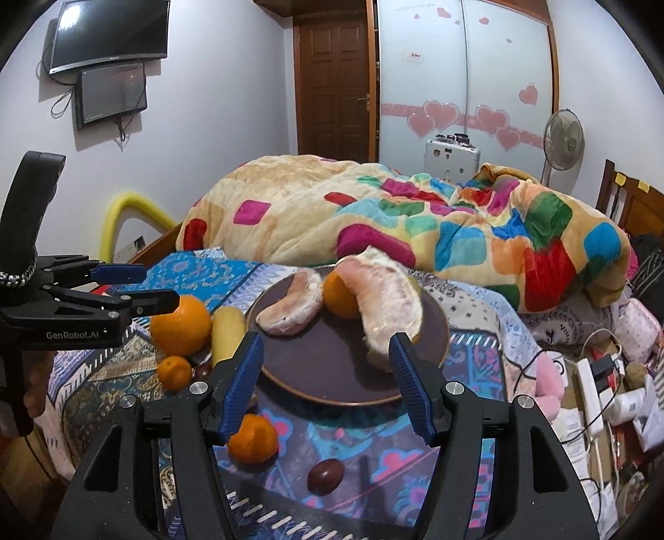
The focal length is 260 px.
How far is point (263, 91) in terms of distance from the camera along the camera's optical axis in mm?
1871

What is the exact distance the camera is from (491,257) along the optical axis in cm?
44.2

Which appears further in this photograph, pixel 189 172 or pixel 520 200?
pixel 189 172

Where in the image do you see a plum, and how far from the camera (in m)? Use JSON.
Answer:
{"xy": [326, 472], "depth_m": 0.126}

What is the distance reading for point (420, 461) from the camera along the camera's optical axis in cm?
13.7

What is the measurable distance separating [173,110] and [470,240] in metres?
1.621

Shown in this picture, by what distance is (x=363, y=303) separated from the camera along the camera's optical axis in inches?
7.98

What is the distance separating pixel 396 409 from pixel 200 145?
1789 millimetres

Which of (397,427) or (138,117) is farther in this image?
(138,117)

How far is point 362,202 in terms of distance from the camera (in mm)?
564

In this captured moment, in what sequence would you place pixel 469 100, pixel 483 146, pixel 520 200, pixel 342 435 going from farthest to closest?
pixel 483 146
pixel 469 100
pixel 520 200
pixel 342 435

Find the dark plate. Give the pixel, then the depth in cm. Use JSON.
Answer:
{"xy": [332, 374], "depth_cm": 20.1}

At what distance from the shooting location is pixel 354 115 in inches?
86.92

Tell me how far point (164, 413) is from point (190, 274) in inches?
13.10

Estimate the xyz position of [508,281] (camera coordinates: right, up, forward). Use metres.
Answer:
(0.360, -0.011, 0.407)

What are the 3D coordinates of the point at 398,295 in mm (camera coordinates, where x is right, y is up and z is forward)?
(59, -16, 198)

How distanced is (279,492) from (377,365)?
0.412ft

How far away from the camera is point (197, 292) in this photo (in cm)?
31.8

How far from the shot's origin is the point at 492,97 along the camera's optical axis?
1.244m
